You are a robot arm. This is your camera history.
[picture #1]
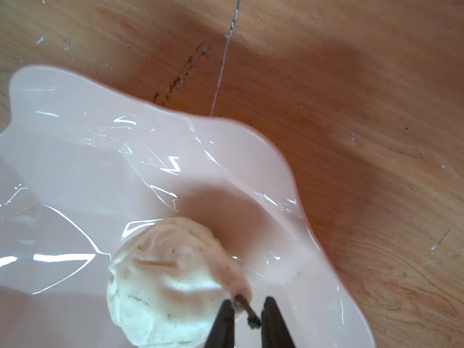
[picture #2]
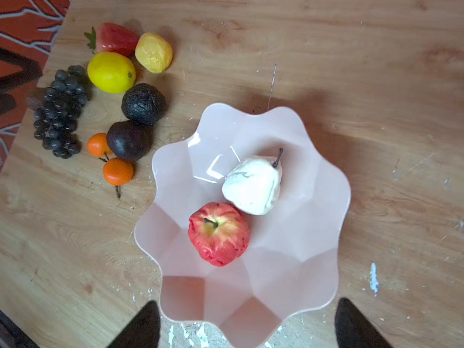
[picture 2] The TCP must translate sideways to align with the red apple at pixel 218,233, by 2.9 cm to the left.
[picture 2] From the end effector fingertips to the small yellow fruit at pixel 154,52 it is 40.8 cm.
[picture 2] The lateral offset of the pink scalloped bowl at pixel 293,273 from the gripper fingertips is 5.4 cm to the right.
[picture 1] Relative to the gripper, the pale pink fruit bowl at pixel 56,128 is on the left.
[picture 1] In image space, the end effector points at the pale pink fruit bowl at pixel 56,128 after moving up.
